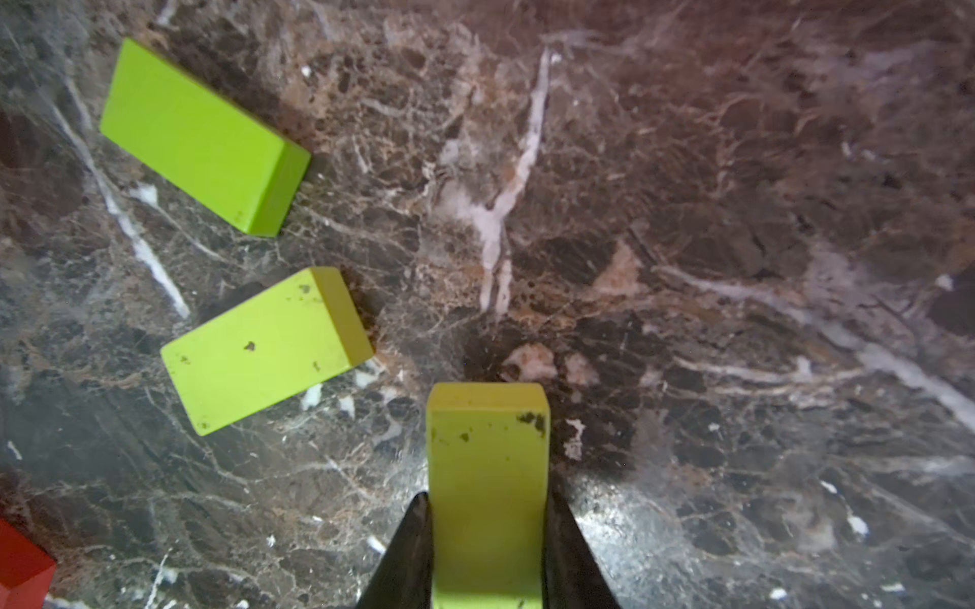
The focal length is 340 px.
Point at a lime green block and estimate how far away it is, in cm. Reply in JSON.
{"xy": [211, 148], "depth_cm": 10.0}
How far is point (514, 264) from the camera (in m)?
0.103
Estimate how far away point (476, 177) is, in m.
0.102
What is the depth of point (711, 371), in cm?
9.8
